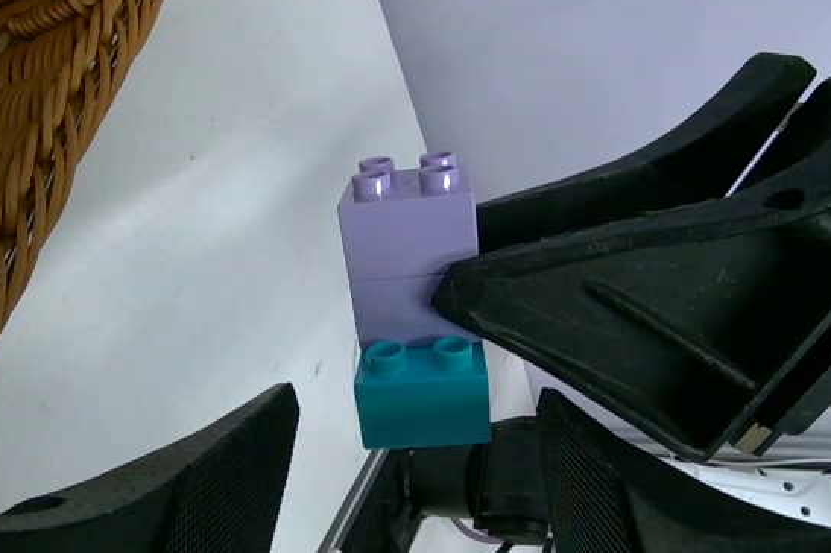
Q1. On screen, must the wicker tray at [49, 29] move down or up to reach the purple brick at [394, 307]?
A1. down

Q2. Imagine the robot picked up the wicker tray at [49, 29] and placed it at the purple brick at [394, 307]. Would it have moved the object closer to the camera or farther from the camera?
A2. closer

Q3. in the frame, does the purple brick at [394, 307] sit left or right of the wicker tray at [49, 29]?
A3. right

